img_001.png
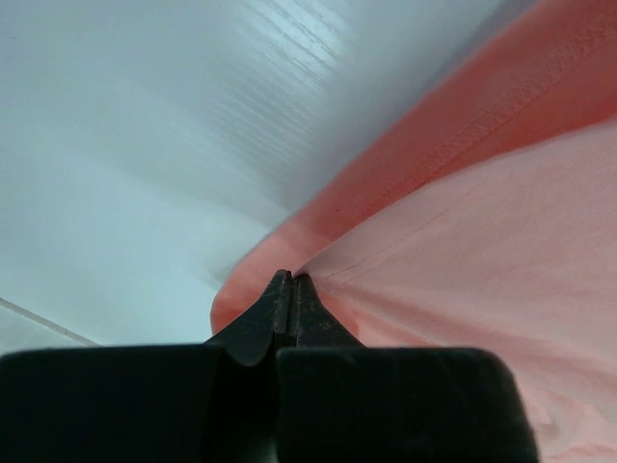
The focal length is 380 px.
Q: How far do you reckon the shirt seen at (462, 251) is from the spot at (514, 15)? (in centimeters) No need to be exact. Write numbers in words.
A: seven centimetres
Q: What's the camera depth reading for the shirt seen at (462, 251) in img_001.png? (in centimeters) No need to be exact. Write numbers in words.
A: fourteen centimetres
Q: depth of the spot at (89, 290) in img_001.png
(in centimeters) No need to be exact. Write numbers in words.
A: twenty-five centimetres
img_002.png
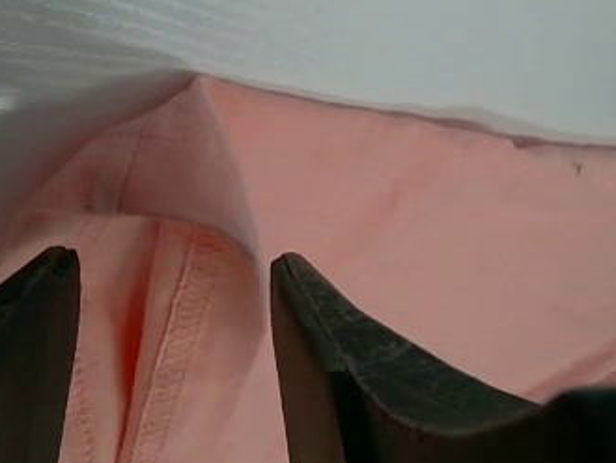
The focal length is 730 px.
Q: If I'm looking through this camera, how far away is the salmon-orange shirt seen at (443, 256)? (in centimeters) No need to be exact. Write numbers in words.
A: twenty-nine centimetres
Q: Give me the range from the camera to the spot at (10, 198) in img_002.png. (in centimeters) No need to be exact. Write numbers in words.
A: fifteen centimetres
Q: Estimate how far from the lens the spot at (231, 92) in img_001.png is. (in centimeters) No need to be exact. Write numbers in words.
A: thirteen centimetres
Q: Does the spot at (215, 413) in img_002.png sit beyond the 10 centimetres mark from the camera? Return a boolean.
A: true
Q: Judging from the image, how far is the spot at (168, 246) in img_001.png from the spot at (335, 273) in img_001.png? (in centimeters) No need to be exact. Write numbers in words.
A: ten centimetres
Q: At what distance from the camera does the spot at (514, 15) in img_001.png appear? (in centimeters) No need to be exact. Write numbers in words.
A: ten centimetres
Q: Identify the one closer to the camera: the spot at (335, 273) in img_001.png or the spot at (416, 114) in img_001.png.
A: the spot at (416, 114) in img_001.png
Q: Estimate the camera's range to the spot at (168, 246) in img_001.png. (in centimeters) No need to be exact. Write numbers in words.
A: twenty centimetres
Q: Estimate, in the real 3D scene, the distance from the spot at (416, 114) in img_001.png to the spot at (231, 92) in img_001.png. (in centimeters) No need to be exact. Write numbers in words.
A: six centimetres
